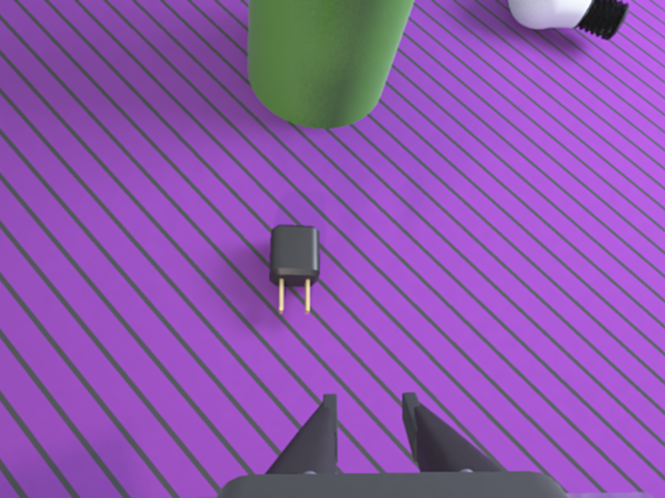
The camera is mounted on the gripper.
The distance from the charger @ (294, 258) to the surface at (177, 354) is 0.070 m.
The charger @ (294, 258) has a depth from the camera of 0.245 m.
From the lens, the surface at (177, 354) is about 0.238 m away.
In terms of distance to the camera, between the surface at (282, 199) and the surface at (634, 183) the larger belongs to the surface at (634, 183).
Measured from the camera, the surface at (263, 175) is 0.286 m away.
The distance between the camera and the surface at (315, 334) comes out to 0.253 m.
The range from the camera to the surface at (168, 408) is 0.228 m.
